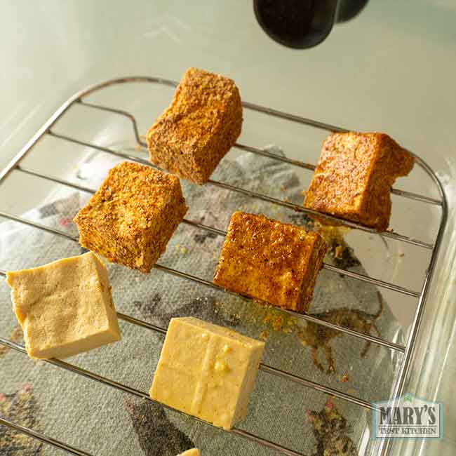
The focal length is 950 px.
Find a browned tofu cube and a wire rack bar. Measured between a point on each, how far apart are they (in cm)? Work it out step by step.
Browned tofu cube: at (197, 125), depth ≈ 34.7 cm
Wire rack bar: at (222, 232), depth ≈ 34.2 cm
Difference across the image ≈ 4.0 cm
Depth difference = 34.7 - 34.2 = 0.5 cm
Distance = sqrt(difference across the image^2 + depth difference^2) = sqrt(4.0^2 + 0.5^2) = 4.0 cm
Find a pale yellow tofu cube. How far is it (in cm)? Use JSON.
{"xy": [206, 370], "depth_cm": 30.1}
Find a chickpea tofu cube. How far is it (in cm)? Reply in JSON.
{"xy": [64, 306], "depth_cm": 31.1}
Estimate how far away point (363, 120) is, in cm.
41.2
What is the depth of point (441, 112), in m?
0.399
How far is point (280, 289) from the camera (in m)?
0.319
